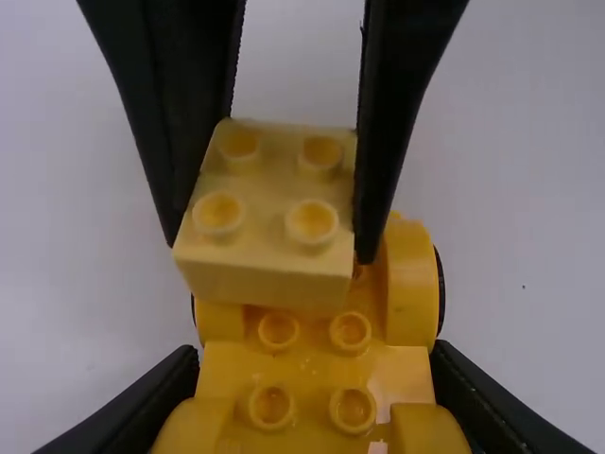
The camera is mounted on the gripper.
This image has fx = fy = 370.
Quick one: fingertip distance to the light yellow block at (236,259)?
Approximately 4.1 cm.

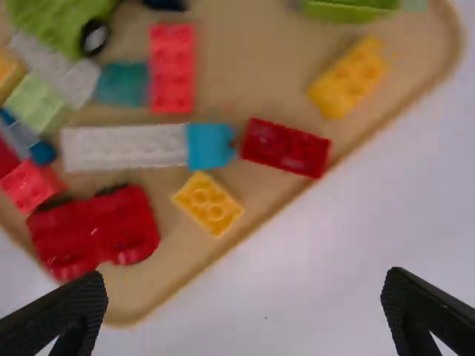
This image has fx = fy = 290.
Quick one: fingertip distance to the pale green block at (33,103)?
Approximately 21.8 cm.

